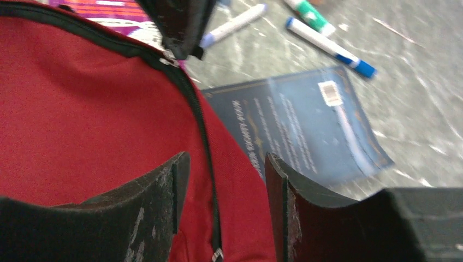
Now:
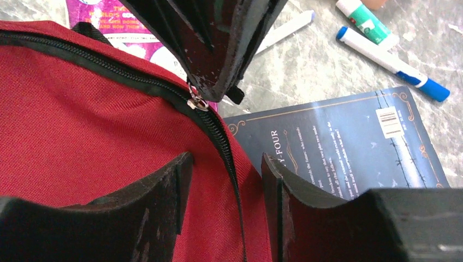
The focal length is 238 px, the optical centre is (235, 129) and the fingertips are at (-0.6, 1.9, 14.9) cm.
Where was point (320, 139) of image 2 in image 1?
[274, 107]
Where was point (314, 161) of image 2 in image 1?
[270, 124]
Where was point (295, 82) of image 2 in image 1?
[253, 63]
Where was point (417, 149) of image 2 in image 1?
[353, 114]
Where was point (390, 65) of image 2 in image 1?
[329, 49]
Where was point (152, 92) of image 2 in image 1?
[131, 53]
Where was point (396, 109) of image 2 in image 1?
[335, 83]
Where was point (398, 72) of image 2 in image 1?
[336, 55]
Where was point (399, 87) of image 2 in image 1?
[338, 66]
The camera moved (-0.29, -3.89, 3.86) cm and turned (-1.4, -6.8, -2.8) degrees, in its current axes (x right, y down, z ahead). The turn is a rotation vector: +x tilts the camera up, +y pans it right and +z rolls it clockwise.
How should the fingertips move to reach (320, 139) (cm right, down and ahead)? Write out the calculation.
Same point in image 1: (274, 107)
Lens distortion: small
Corrected for the turn = (274, 107) rotated by (1.4, 6.8, 2.8) degrees = (305, 103)
Parallax in y = 103 − 139 = -36 px
Pixels from centre = 103 − 129 = -26 px
Depth = (focal length × move down − pixels from centre × move ahead) / parallax = (238 × (-3.89) − (-26) × 3.86) / (-36) = (-925.82 − (-100.36)) / (-36) = -825.46 / (-36) = 22.9 cm
Right of the camera = (x − centre x) × depth / focal length = (320 − 235) × 22.9 / 238 = 8.2 cm
Down from the camera = (y − centre y) × depth / focal length = (139 − 129) × 22.9 / 238 = 1.0 cm
Offset = (right, down, depth) − fingertips = (8.2, 1.0, 22.9) − (-0.6, 1.9, 14.9) = (8.8, -0.9, 8.0) cm
Between the fingers? no
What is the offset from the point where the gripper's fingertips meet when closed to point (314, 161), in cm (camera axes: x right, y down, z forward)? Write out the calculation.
Same point in image 1: (270, 124)
Lens distortion: small
Corrected for the turn = (270, 124) rotated by (1.4, 6.8, 2.8) degrees = (300, 120)
Parallax in y = 120 − 161 = -41 px
Pixels from centre = 120 − 129 = -9 px
Depth = (focal length × move down − pixels from centre × move ahead) / parallax = (238 × (-3.89) − (-9) × 3.86) / (-41) = (-925.82 − (-34.74)) / (-41) = -891.08 / (-41) = 21.7 cm
Right of the camera = (x − centre x) × depth / focal length = (314 − 235) × 21.7 / 238 = 7.2 cm
Down from the camera = (y − centre y) × depth / focal length = (161 − 129) × 21.7 / 238 = 2.9 cm
Offset = (right, down, depth) − fingertips = (7.2, 2.9, 21.7) − (-0.6, 1.9, 14.9) = (7.8, 1.0, 6.8) cm
Between the fingers? no
